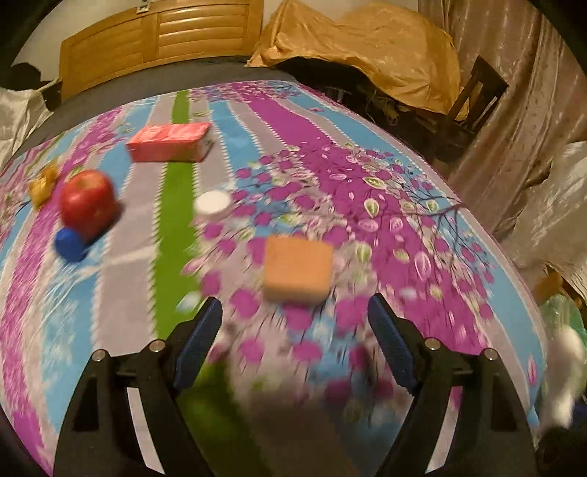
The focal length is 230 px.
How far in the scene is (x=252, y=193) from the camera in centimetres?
23.5

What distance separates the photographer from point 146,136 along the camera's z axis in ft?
0.835

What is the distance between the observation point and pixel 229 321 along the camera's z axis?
0.476 feet

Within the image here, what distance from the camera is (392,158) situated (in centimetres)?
32.6

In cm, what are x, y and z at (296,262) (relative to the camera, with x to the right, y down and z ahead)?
(0.1, 1.3, 14.6)

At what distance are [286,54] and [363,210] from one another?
100.4cm

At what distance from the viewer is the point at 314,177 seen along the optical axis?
262 mm

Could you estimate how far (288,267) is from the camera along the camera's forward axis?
144mm

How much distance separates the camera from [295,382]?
0.124m

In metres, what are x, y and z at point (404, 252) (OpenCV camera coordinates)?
(0.108, 0.010, 0.205)

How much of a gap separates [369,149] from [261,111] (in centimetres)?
24.3

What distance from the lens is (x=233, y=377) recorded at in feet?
0.397

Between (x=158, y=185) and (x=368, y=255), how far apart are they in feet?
0.830

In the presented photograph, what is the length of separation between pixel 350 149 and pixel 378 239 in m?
0.183

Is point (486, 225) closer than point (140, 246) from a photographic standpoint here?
No

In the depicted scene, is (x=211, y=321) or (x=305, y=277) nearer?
(x=211, y=321)

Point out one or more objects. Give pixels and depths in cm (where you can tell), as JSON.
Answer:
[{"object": "wooden headboard", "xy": [158, 40]}, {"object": "red packet", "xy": [170, 143], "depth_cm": 25.1}, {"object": "orange sponge block", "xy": [299, 269], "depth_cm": 14.4}, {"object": "dark chair", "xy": [477, 91]}, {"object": "red apple", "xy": [87, 202]}, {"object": "blue cap", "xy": [69, 243]}]

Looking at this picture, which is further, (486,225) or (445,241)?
(486,225)
